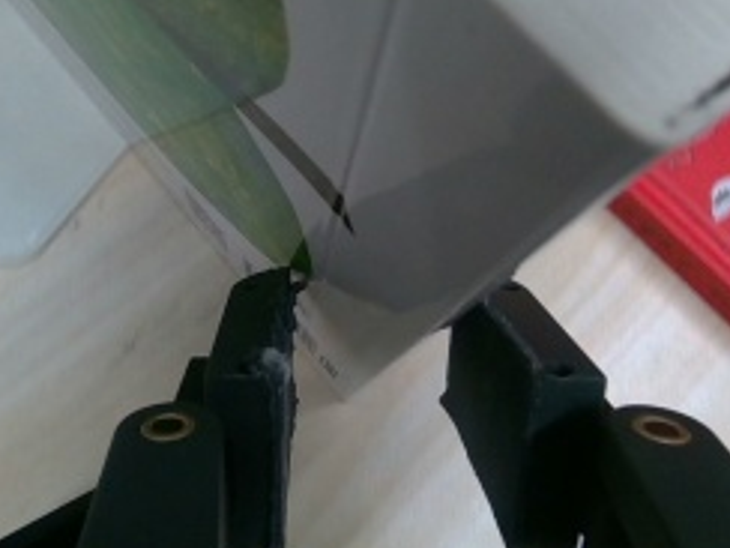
[INFO] camera range to the surface at <566, 363> (cm): 7.8
[INFO] lens-to-surface at <680, 175> distance (cm): 17.0
[INFO] dist the surface at <25, 321> to the surface at <106, 88> (cm): 5.7
[INFO] the surface at <52, 223> z distance from camera (cm): 15.3
[INFO] lens-to-surface at <25, 321> distance (cm): 14.5
[INFO] the surface at <40, 214> z-depth (cm): 15.3
